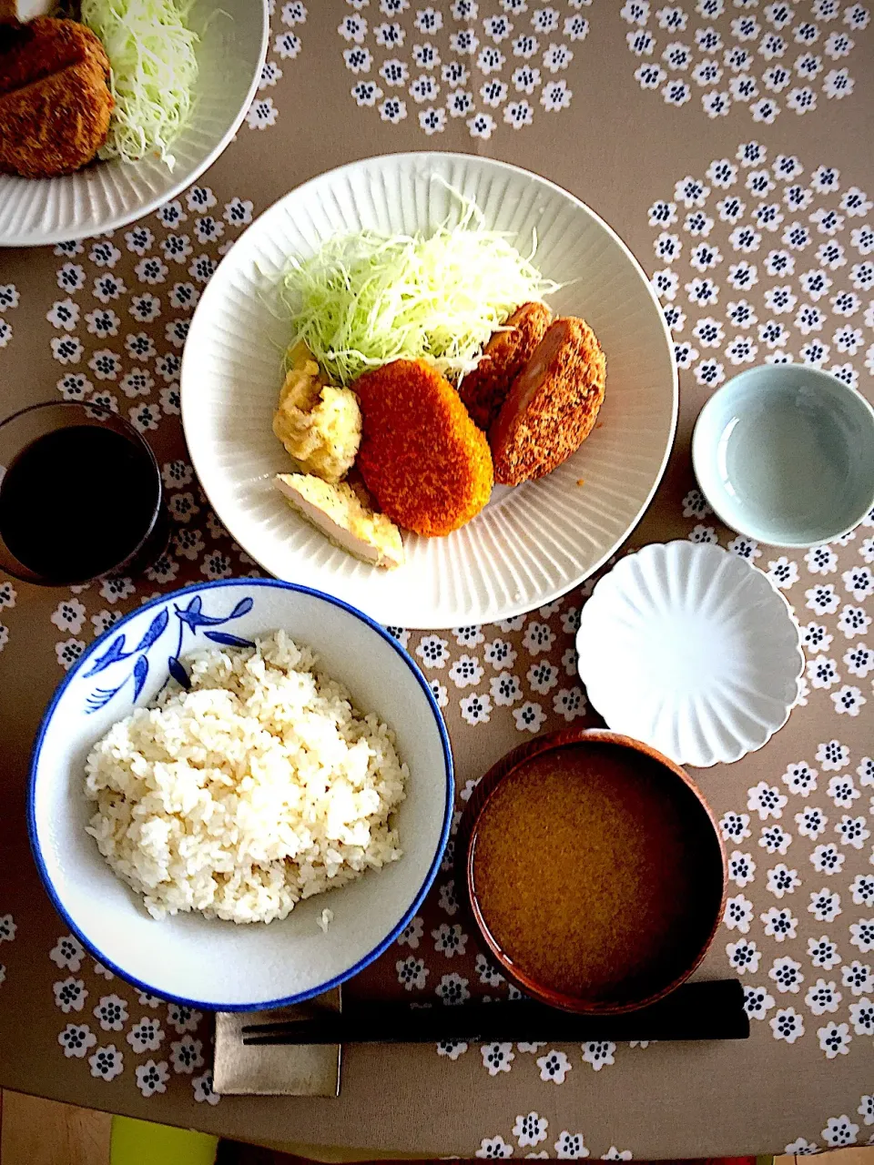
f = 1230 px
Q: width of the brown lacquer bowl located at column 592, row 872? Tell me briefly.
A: 12 centimetres or so.
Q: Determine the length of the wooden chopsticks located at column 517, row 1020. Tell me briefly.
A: 21 centimetres.
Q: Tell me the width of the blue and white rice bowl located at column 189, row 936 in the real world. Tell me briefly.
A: That'd be about 17 centimetres.
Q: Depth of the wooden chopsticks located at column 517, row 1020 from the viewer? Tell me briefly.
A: It's about 52 centimetres away.
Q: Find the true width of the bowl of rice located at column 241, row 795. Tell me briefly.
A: About 17 centimetres across.
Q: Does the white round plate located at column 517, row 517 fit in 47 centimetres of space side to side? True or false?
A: true
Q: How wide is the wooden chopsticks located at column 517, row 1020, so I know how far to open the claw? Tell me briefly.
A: Close to 2 centimetres.
